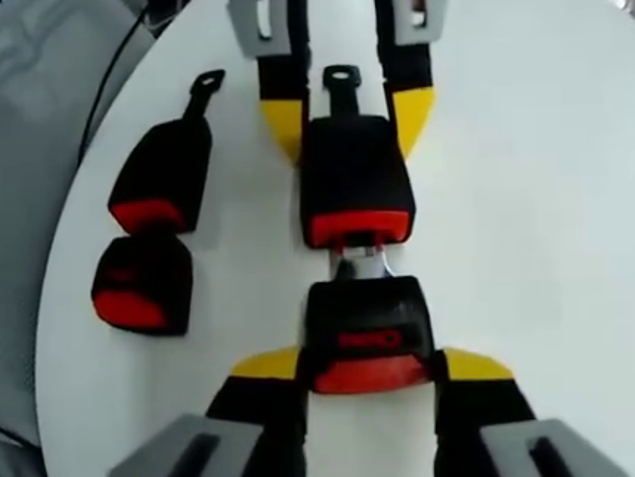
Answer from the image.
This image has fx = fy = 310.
What is the Euclidean distance between the surface at (567, 414) and the surface at (335, 366) in inches? A rough figure will do. Use a full sentence.
Answer:
A straight line from the surface at (567, 414) to the surface at (335, 366) would be 5 inches long.
What's the depth to the surface at (174, 61) in inches? A rough figure will do. Tell me briefly.
Answer:
The depth of the surface at (174, 61) is 10 inches.
what is distance of the surface at (201, 355) to the camera
Use inches. A rough figure will do. Use a full sentence.
Answer:
The camera sees the surface at (201, 355) at a depth of 5 inches.
Say which is nearer to the lens: the surface at (335, 366) or the surface at (371, 259). Use a full sentence.
Answer:
Measured from the camera, the closer of the surface at (335, 366) and the surface at (371, 259) is the surface at (335, 366).
Where along the depth axis is the surface at (554, 53), counting from the camera in inches? A rough figure will do. Use a full sentence.
Answer:
The distance from the camera to the surface at (554, 53) is 9 inches.
Find the distance between the surface at (124, 210) and the camera. Use inches. A rough figure will do. Use a full sentence.
Answer:
From the lens, the surface at (124, 210) is about 6 inches away.
So how far away from us is the surface at (567, 414) in this picture in inches? A rough figure will do. Use a full sentence.
Answer:
The surface at (567, 414) has a depth from the camera of 4 inches.
What is the distance between the surface at (174, 61) and the surface at (554, 53), measured point to point in inches? A rough figure will do. Use a full sentence.
Answer:
The distance from the surface at (174, 61) to the surface at (554, 53) is 17 inches.
